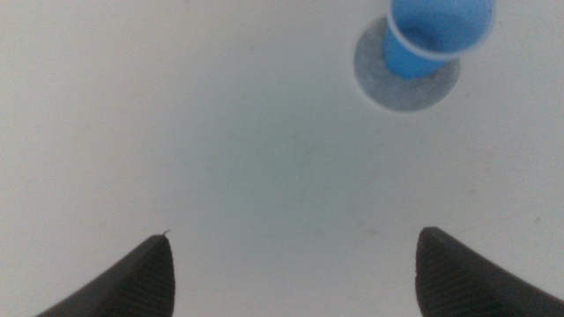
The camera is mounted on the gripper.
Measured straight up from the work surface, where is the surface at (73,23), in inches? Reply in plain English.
Relative to the work surface, the height of the surface at (73,23) is 0.0 inches.
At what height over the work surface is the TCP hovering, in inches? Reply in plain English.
The fingertips are 8.4 inches off the work surface.
